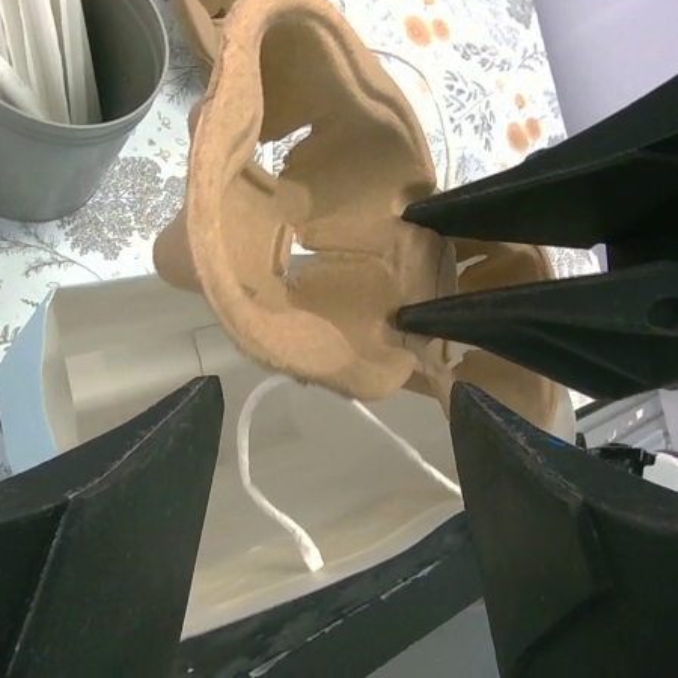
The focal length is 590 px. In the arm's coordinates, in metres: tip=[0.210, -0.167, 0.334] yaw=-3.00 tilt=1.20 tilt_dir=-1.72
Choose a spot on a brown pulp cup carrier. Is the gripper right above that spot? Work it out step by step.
Brown pulp cup carrier: pixel (293, 67)
Going straight down, the gripper lands at: (329, 393)
Offset right in the image ~ -0.011 m
Offset up in the image ~ 0.092 m
Image right, in the arm's axes = (cos(yaw), sin(yaw)) = (cos(-3.00), sin(-3.00)) = (-0.990, -0.141)
Image up, in the arm's axes = (-sin(yaw), cos(yaw)) = (0.141, -0.990)
Move = offset right * image right + offset up * image up = -0.011 * (-0.990, -0.141) + 0.092 * (0.141, -0.990) = (0.024, -0.090) m
New position = tip + move = (0.210, -0.167) + (0.024, -0.090) = (0.234, -0.257) m
Length of the move = sqrt(0.024**2 + (-0.090)**2) = 0.093 m
Lined up (within 0.02 m)? 0.093 >= 0.02, so no
